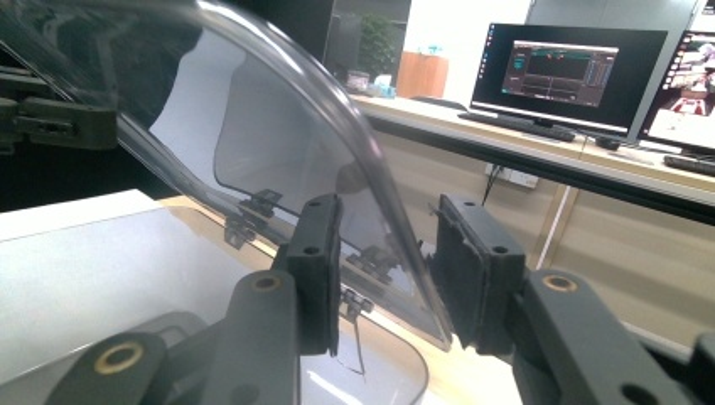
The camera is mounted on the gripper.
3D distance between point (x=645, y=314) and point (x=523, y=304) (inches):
56.0
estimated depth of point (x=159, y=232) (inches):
11.1
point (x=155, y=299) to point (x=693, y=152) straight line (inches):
62.5
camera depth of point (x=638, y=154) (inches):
48.2
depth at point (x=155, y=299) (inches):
11.8
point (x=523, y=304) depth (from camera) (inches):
2.6
